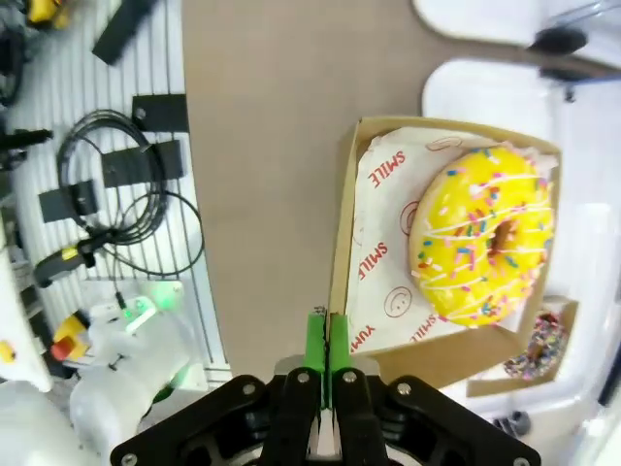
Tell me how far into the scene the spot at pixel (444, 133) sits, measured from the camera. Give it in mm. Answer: 167 millimetres, roughly.
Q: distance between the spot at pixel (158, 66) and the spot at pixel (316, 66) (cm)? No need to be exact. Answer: Around 30 centimetres, point to point.
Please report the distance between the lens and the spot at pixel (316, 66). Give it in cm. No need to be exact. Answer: Estimated at 32 centimetres.
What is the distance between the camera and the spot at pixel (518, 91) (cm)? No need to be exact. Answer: Estimated at 29 centimetres.
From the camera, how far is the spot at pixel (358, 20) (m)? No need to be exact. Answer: Somewhere near 0.30 metres.
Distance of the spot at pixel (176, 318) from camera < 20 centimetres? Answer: no
